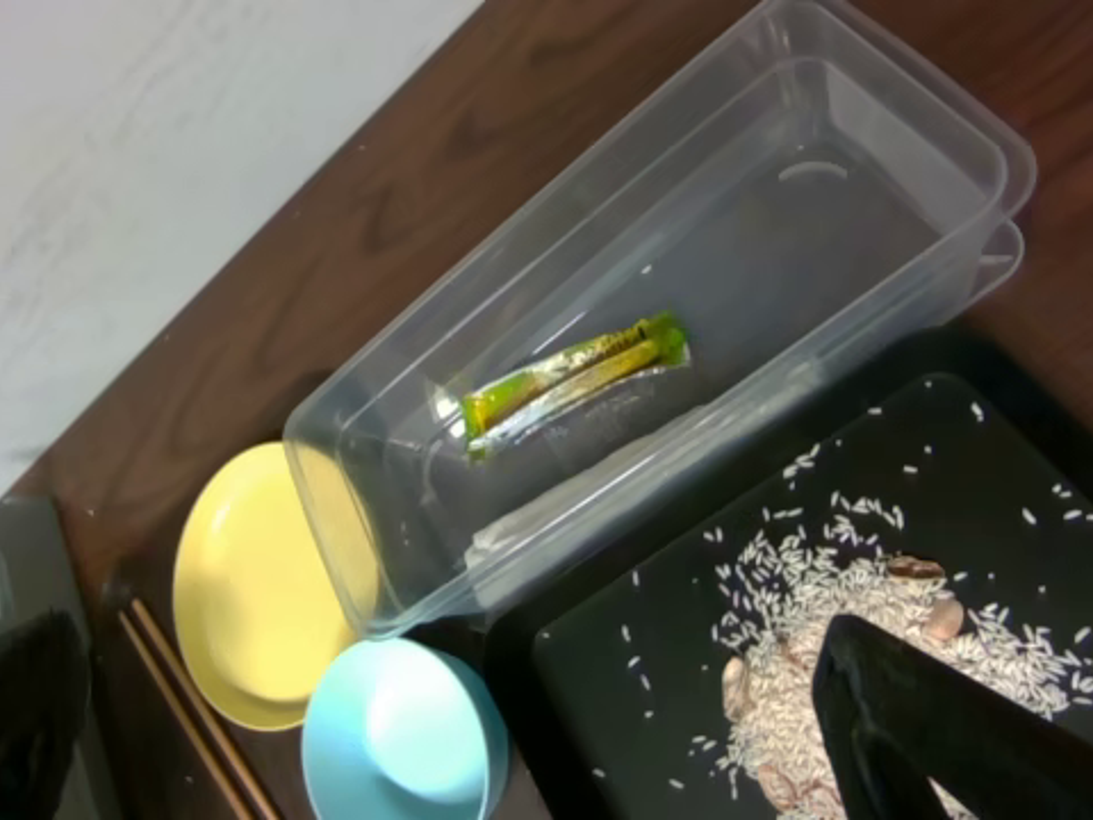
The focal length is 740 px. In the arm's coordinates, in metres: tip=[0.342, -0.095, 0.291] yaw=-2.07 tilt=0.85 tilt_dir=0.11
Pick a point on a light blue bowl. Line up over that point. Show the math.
Light blue bowl: pixel (406, 739)
Going straight down, the gripper lands at: (800, 612)
Error right in the picture ≈ -0.216 m
Error up in the picture ≈ -0.076 m
Picture right, in the arm's axes = (cos(yaw), sin(yaw)) = (cos(-2.07), sin(-2.07)) = (-0.479, -0.878)
Picture up, in the arm's axes = (-sin(yaw), cos(yaw)) = (0.878, -0.479)
Move = error right × picture right + error up × picture up = -0.216 × (-0.479, -0.878) + (-0.076) × (0.878, -0.479) = (0.037, 0.226) m
Goal = tip + move = (0.342, -0.095) + (0.037, 0.226) = (0.379, 0.131) m
Length of the move = √(0.037² + 0.226²) = 0.229 m
Already lined up (within 0.02 m)? 0.229 ≥ 0.02, so no
